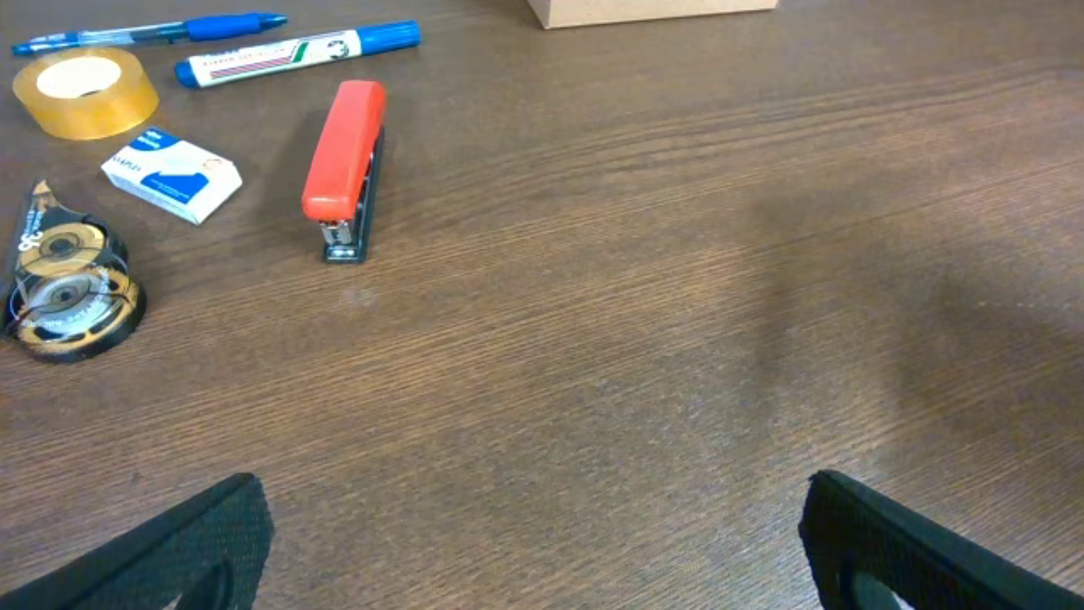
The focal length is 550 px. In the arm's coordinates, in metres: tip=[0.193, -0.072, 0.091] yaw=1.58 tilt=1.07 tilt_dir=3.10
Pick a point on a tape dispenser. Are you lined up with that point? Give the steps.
Tape dispenser: pixel (70, 290)
Going straight down, the gripper lands at: (510, 590)
Offset right in the image ≈ -0.177 m
Offset up in the image ≈ 0.099 m
Image right, in the arm's axes = (cos(yaw), sin(yaw)) = (cos(1.58), sin(1.58)) = (-0.009, 1.000)
Image up, in the arm's axes = (-sin(yaw), cos(yaw)) = (-1.000, -0.009)
Move = offset right · image right + offset up · image up = -0.177 · (-0.009, 1.000) + 0.099 · (-1.000, -0.009) = (-0.097, -0.178) m
Goal = tip + move = (0.193, -0.072) + (-0.097, -0.178) = (0.096, -0.250) m
Length of the move = √((-0.097)² + (-0.178)²) = 0.203 m
Lined up (within 0.02 m)? 0.203 ≥ 0.02, so no
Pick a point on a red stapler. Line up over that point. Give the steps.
Red stapler: pixel (344, 161)
Going straight down, the gripper lands at: (510, 590)
Offset right in the image ≈ -0.078 m
Offset up in the image ≈ 0.154 m
Image right, in the arm's axes = (cos(yaw), sin(yaw)) = (cos(1.58), sin(1.58)) = (-0.009, 1.000)
Image up, in the arm's axes = (-sin(yaw), cos(yaw)) = (-1.000, -0.009)
Move = offset right · image right + offset up · image up = -0.078 · (-0.009, 1.000) + 0.154 · (-1.000, -0.009) = (-0.153, -0.079) m
Goal = tip + move = (0.193, -0.072) + (-0.153, -0.079) = (0.040, -0.151) m
Length of the move = √((-0.153)² + (-0.079)²) = 0.172 m
Lined up before moving (within 0.02 m)? 0.172 ≥ 0.02, so no
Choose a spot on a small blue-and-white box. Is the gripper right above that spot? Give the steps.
Small blue-and-white box: pixel (170, 178)
Going straight down, the gripper lands at: (510, 590)
Offset right in the image ≈ -0.162 m
Offset up in the image ≈ 0.160 m
Image right, in the arm's axes = (cos(yaw), sin(yaw)) = (cos(1.58), sin(1.58)) = (-0.009, 1.000)
Image up, in the arm's axes = (-sin(yaw), cos(yaw)) = (-1.000, -0.009)
Move = offset right · image right + offset up · image up = -0.162 · (-0.009, 1.000) + 0.160 · (-1.000, -0.009) = (-0.159, -0.163) m
Goal = tip + move = (0.193, -0.072) + (-0.159, -0.163) = (0.034, -0.235) m
Length of the move = √((-0.159)² + (-0.163)²) = 0.228 m
Lined up (within 0.02 m)? 0.228 ≥ 0.02, so no
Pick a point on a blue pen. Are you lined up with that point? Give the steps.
Blue pen: pixel (161, 31)
Going straight down, the gripper lands at: (510, 590)
Offset right in the image ≈ -0.218 m
Offset up in the image ≈ 0.289 m
Image right, in the arm's axes = (cos(yaw), sin(yaw)) = (cos(1.58), sin(1.58)) = (-0.009, 1.000)
Image up, in the arm's axes = (-sin(yaw), cos(yaw)) = (-1.000, -0.009)
Move = offset right · image right + offset up · image up = -0.218 · (-0.009, 1.000) + 0.289 · (-1.000, -0.009) = (-0.287, -0.221) m
Goal = tip + move = (0.193, -0.072) + (-0.287, -0.221) = (-0.094, -0.293) m
Length of the move = √((-0.287)² + (-0.221)²) = 0.362 m
Lined up (within 0.02 m)? 0.362 ≥ 0.02, so no
